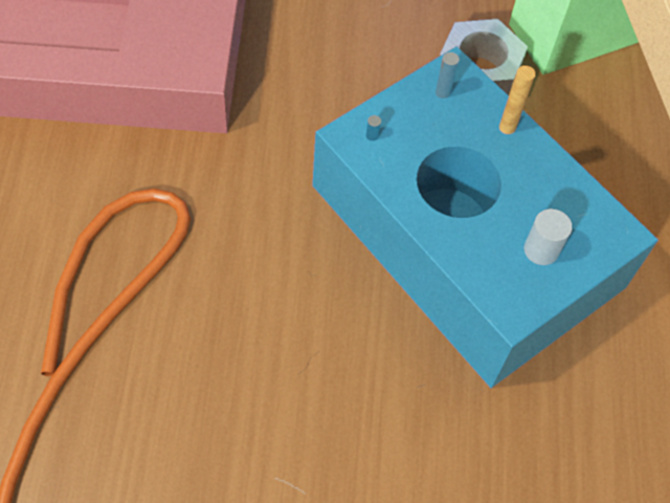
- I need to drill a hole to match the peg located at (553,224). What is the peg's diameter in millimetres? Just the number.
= 15
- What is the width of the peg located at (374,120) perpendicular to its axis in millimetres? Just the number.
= 6
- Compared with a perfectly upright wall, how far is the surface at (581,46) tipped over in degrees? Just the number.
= 0
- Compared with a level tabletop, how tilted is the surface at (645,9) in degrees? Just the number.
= 90
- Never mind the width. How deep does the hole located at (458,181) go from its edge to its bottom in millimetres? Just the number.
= 35
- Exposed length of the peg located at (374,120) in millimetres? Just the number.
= 11
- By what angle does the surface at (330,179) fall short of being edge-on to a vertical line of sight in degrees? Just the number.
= 0
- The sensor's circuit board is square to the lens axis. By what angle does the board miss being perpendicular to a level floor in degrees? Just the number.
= 61
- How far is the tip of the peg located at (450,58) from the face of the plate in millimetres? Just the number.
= 24
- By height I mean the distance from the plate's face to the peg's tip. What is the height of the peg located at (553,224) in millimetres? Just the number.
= 21
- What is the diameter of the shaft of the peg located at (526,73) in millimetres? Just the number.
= 8
